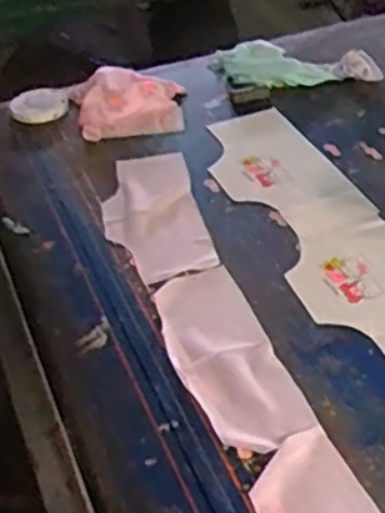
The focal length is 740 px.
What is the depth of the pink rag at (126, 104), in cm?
121.0
